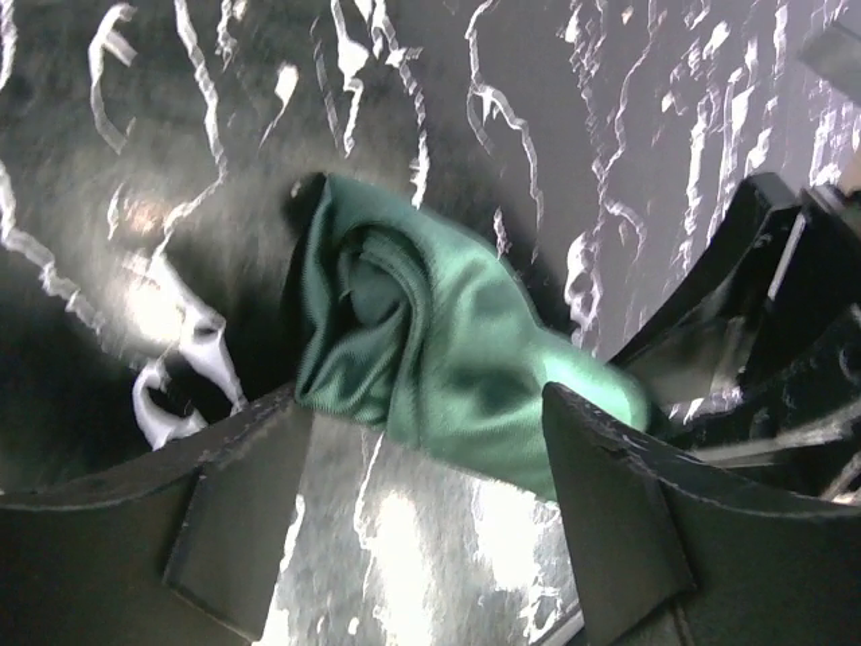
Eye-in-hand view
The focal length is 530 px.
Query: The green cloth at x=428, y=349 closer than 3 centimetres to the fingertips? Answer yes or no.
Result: Yes.
